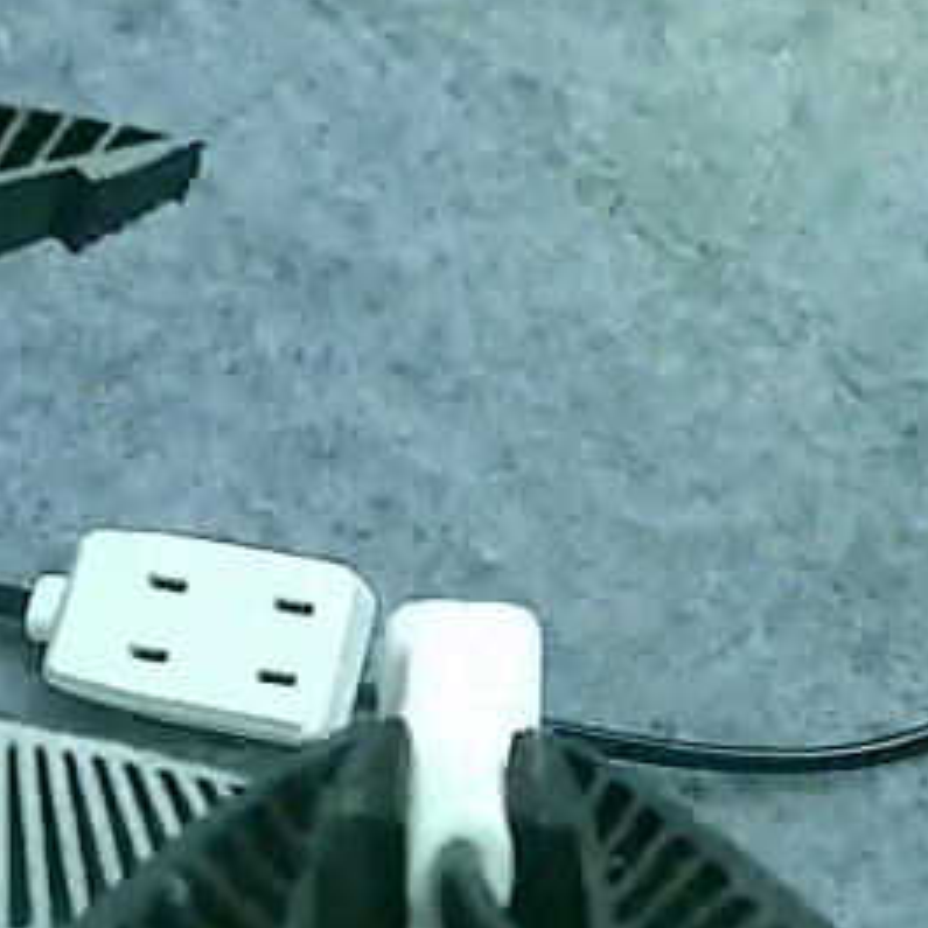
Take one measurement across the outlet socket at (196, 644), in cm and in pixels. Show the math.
Physical size ≈ 2.9 cm
Edge pixels: (183, 723), (214, 543)
Size in the image = sqrt((214 - 183)^2 + (723 - 543)^2) = 183 px
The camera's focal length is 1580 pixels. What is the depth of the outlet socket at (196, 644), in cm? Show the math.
Depth = focal length * physical size / size in the image = 1580 * 2.9 / 183 = 25.0 cm
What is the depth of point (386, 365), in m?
0.289
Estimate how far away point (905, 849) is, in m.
0.264
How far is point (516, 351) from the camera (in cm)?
28.9
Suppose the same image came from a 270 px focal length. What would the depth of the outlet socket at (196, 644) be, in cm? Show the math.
Depth = focal length * physical size / size in the image = 270 * 2.9 / 183 = 4.3 cm
